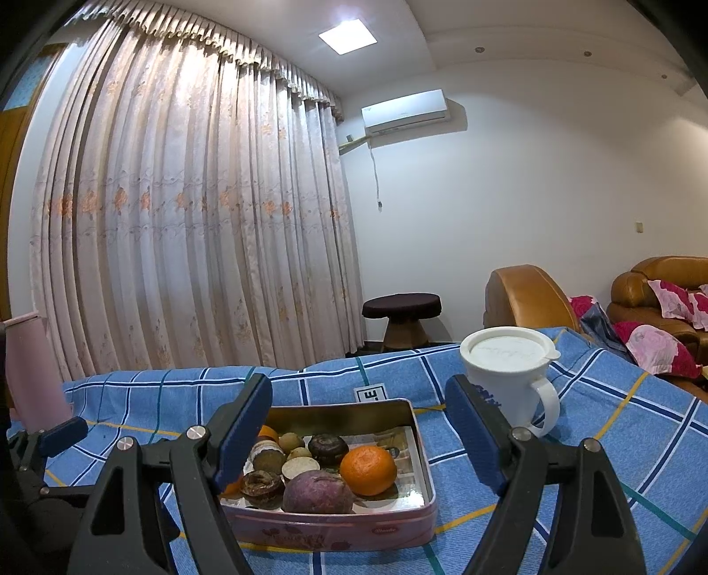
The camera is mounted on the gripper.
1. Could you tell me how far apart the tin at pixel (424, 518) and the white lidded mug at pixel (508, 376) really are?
0.13 meters
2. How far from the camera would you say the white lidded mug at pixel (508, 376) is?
0.20 meters
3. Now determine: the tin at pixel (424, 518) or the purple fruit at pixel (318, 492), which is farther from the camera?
The purple fruit
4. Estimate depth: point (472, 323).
2.33 meters
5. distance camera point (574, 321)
0.82 meters
